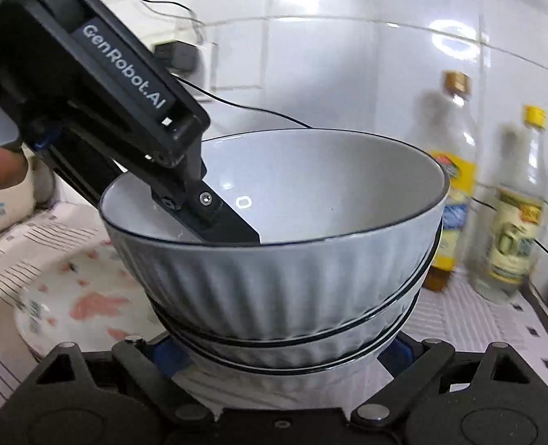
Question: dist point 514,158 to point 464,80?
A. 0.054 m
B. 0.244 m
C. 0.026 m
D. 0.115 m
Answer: D.

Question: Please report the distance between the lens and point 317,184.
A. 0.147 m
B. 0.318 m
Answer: A.

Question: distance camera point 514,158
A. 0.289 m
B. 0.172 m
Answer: A.

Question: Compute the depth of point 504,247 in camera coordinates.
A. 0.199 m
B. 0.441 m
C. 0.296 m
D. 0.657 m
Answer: C.

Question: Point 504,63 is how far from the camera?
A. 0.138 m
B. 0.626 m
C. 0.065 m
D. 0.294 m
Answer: D.

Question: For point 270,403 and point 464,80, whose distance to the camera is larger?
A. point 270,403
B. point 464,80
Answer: B.

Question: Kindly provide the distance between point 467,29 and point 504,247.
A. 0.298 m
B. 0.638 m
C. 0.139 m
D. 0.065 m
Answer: A.

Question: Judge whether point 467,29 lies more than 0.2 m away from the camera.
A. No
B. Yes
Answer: B.

